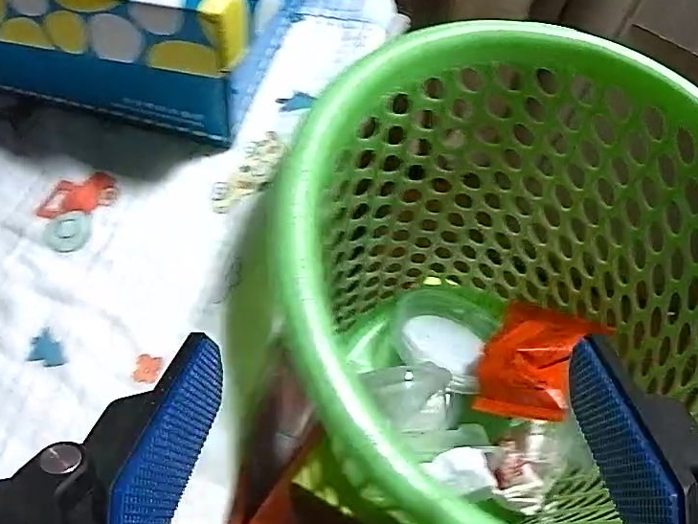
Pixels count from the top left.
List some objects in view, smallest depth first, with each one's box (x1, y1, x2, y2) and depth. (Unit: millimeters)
orange plastic wrapper: [473, 303, 611, 421], 358 mm
white plastic lid: [399, 313, 484, 393], 421 mm

